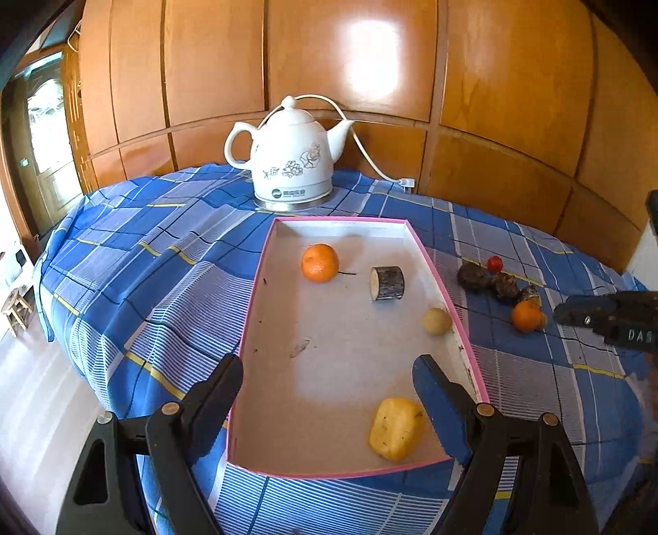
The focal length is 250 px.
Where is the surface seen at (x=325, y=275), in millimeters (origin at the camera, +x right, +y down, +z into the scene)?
(-2, -12, 263)

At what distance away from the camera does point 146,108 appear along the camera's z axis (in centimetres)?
52.4

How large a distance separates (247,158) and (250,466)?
685 millimetres

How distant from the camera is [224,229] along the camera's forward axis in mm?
368

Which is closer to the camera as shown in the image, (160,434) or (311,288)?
(160,434)

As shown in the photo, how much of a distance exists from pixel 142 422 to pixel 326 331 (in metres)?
0.183

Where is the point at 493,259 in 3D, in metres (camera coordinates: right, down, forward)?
(0.245, -0.040, 0.312)

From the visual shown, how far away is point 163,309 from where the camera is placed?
23.2 centimetres

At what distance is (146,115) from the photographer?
54.5cm

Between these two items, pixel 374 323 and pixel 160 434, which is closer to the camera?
pixel 160 434

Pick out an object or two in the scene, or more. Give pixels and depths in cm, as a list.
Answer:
- pink-rimmed tray [263,296]: 25.5 cm
- kettle [290,159]: 36.0 cm
- small yellow ball [437,321]: 21.8 cm
- yellow chunk [396,428]: 14.3 cm
- orange fruit [320,262]: 25.9 cm

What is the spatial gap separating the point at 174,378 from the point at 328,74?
1.955 ft

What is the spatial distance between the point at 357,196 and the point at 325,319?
31.0 cm

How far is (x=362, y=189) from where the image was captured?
50.0 centimetres

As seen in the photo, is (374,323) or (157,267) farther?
(157,267)

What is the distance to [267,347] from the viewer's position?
217 mm

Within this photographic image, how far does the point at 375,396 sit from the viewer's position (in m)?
0.187

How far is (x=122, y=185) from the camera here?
22.91 inches
